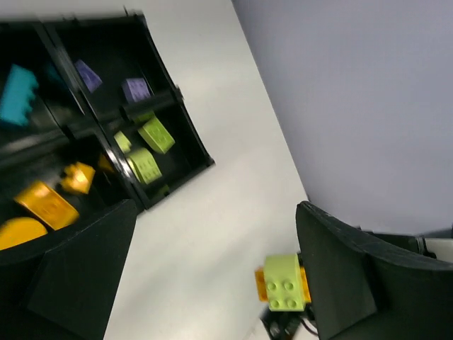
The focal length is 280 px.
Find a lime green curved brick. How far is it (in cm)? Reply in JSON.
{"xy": [282, 269], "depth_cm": 25.8}
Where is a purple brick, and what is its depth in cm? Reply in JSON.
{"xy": [136, 90], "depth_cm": 41.5}
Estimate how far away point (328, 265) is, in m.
0.100
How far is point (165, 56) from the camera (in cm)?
49.8
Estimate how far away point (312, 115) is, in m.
0.720
